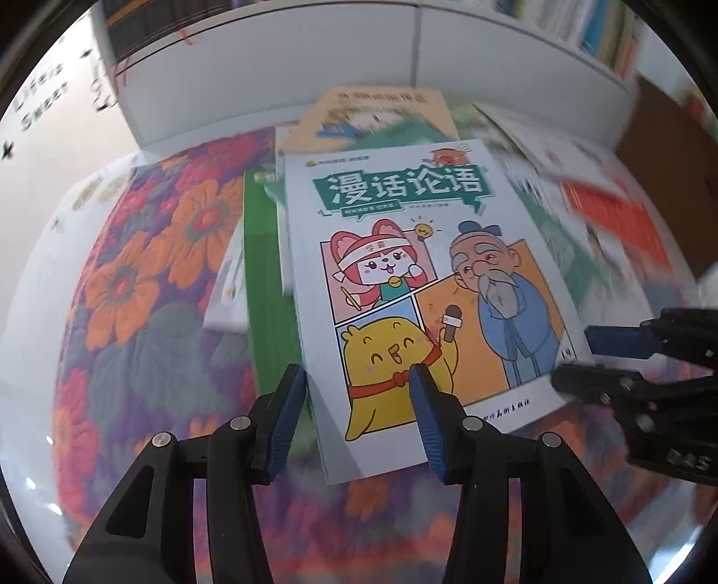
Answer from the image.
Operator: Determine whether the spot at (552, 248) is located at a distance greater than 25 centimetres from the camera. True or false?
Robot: false
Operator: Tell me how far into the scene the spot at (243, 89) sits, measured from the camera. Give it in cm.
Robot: Seen from the camera, the spot at (243, 89) lies at a depth of 29.5 centimetres.
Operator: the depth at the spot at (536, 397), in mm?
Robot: Looking through the camera, the spot at (536, 397) is about 117 millimetres away.
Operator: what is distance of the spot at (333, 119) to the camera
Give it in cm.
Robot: The depth of the spot at (333, 119) is 25.0 centimetres.
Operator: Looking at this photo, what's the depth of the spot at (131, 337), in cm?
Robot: In this image, the depth of the spot at (131, 337) is roughly 14.8 centimetres.
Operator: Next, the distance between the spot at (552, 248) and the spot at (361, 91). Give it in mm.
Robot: Taking depth into account, the spot at (552, 248) and the spot at (361, 91) are 315 millimetres apart.
